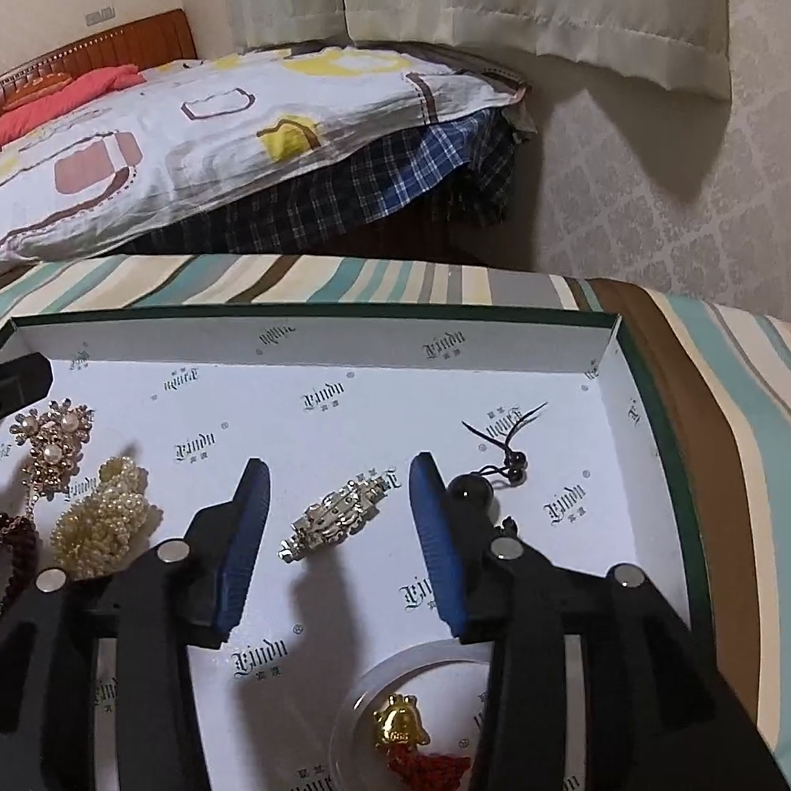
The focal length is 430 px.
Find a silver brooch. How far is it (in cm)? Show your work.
Pixel: (348, 508)
Edge pixels: (320, 501), (344, 539)
Span in the image = √((344 − 320)² + (539 − 501)²) = 45 px
Actual span ≈ 1.6 cm
Depth = focal length × actual span ÷ span in the image = 430 × 1.6 ÷ 45 = 15.3 cm
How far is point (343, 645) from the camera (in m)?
0.111
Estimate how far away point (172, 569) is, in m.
0.072
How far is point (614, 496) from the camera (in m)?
0.130
